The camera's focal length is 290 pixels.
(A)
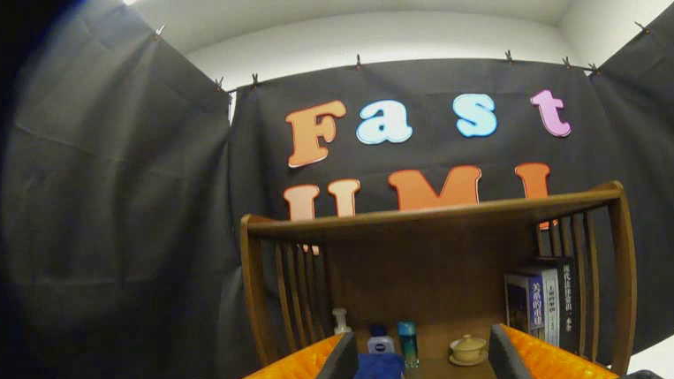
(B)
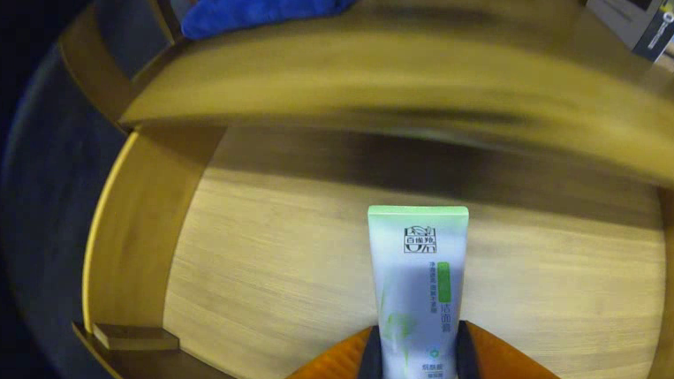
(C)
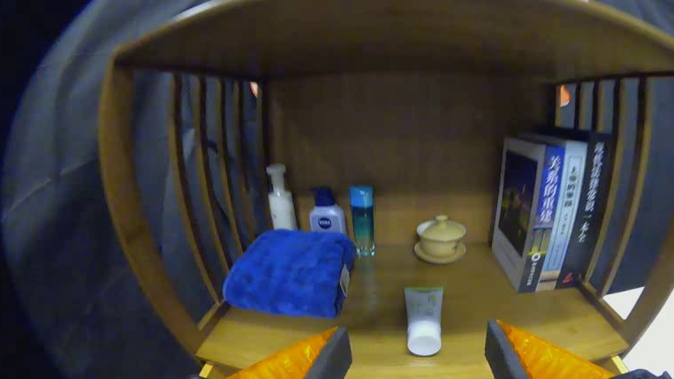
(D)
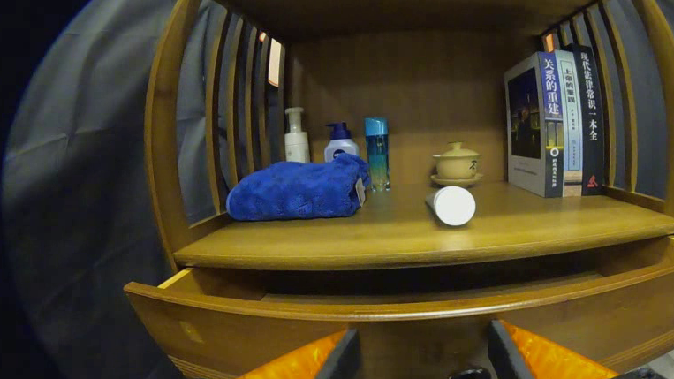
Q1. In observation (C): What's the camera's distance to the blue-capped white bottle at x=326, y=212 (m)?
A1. ~0.540 meters

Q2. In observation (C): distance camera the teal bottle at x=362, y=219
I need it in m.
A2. ~0.534 meters

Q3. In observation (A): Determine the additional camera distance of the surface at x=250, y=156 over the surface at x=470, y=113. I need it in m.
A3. ~0.236 meters

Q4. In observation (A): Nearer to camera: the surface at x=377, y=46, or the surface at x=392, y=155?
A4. the surface at x=392, y=155

